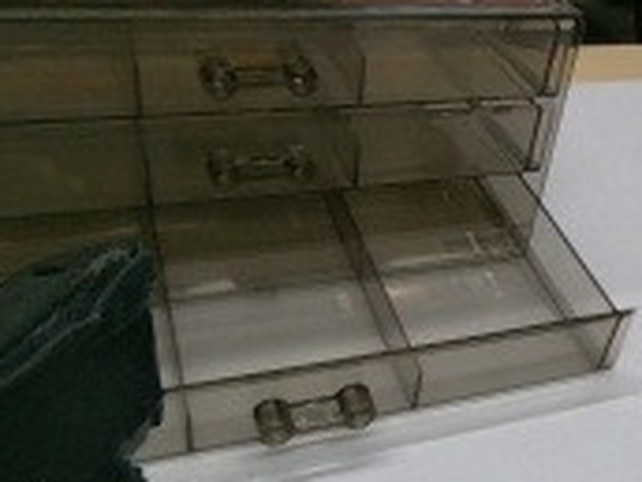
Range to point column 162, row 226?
33.8 centimetres.
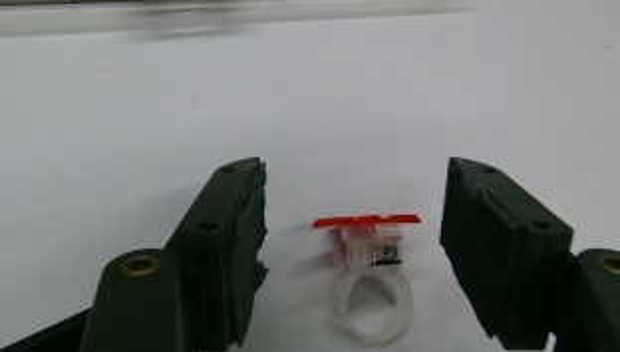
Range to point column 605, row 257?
6.9 centimetres.
